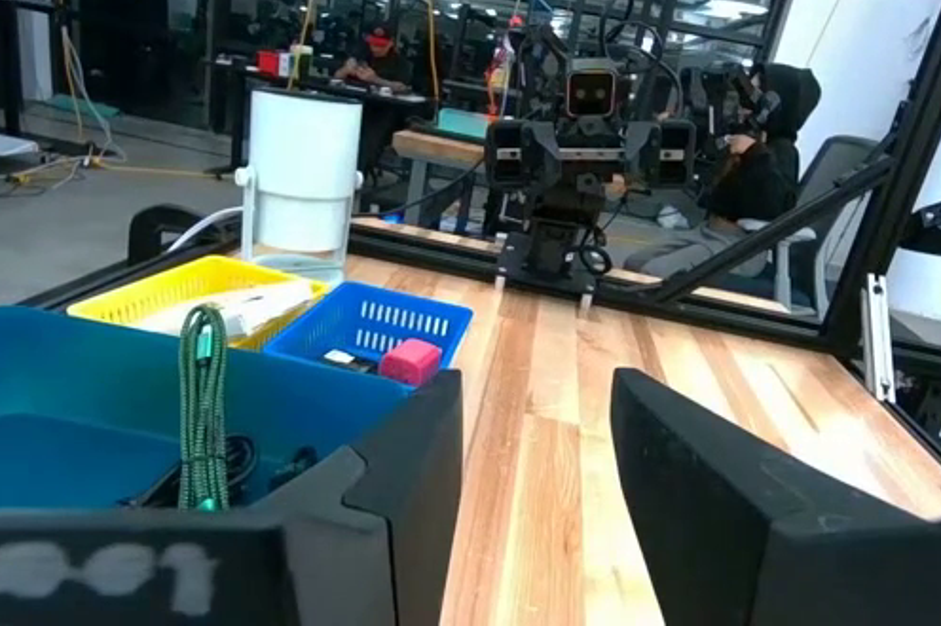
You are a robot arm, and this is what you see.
Distance of the blue tray at [31, 395] from the lens?
1) 637 mm
2) 367 mm
3) 1104 mm
2) 367 mm
how far sideways is the blue tray at [31, 395] from the tool tip
1) 286 mm left
2) 286 mm right
1) 286 mm left
